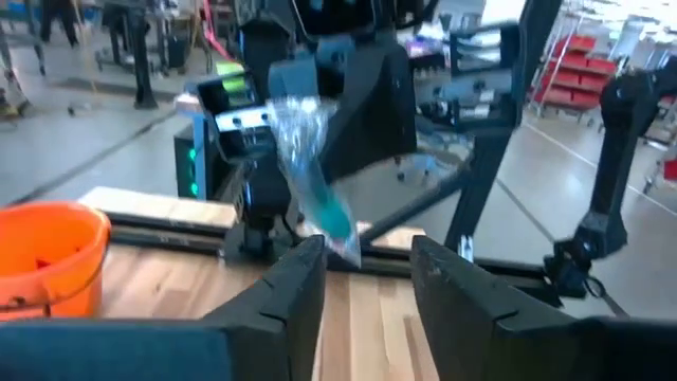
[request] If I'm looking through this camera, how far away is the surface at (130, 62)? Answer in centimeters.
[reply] 468.4 centimeters
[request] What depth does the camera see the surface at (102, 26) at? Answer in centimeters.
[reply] 449.1 centimeters
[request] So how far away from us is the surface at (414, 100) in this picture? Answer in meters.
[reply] 0.179 meters
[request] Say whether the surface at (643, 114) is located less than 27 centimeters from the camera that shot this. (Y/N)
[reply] N
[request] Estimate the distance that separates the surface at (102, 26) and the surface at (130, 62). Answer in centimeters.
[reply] 52.1 centimeters
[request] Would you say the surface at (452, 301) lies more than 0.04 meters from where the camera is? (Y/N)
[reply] Y
